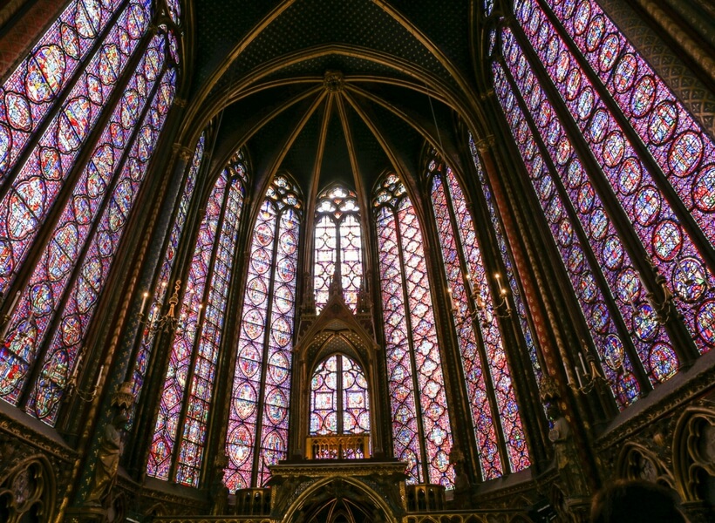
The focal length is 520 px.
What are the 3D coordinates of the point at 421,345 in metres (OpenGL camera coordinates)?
(1.97, -2.58, -15.91)

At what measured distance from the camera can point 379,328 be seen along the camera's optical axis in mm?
16844

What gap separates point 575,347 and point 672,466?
296 centimetres

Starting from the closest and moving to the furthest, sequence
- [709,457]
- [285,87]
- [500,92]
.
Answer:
[709,457], [500,92], [285,87]

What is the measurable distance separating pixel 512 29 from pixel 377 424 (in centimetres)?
1045

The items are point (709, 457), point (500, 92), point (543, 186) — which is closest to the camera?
point (709, 457)

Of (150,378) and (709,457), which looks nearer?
(709,457)

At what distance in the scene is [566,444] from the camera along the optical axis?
8711 millimetres

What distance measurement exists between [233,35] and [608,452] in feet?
46.3

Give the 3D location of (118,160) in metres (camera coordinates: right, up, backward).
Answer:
(-5.13, 2.16, -11.11)

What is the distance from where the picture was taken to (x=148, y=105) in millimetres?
12594

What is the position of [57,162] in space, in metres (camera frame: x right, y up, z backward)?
(-5.21, 1.72, -8.99)

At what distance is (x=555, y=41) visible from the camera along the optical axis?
1088cm

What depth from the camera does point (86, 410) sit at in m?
9.12

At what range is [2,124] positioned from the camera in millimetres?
7695

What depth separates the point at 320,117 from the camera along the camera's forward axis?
19703mm

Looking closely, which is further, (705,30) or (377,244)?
(377,244)

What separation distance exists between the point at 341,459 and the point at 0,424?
245 inches

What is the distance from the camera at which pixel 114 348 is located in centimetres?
980

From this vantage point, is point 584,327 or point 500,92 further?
point 500,92

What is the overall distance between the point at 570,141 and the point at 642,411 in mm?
5100

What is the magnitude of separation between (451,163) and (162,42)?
346 inches

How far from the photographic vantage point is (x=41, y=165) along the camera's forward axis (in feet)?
28.1
